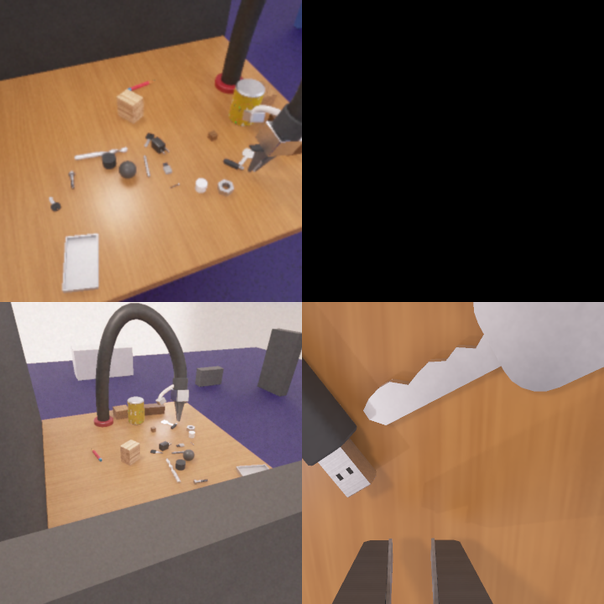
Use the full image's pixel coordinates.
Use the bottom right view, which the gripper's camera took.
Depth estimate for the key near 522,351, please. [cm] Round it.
I'd estimate 9 centimeters.
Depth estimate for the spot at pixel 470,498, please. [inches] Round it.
Around 5 inches.
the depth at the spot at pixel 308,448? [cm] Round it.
10 centimeters from the camera.
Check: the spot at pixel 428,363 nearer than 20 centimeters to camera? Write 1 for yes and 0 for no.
1
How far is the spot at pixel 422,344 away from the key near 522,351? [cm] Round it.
Close to 2 centimeters.
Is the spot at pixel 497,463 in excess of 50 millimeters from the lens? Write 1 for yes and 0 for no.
1
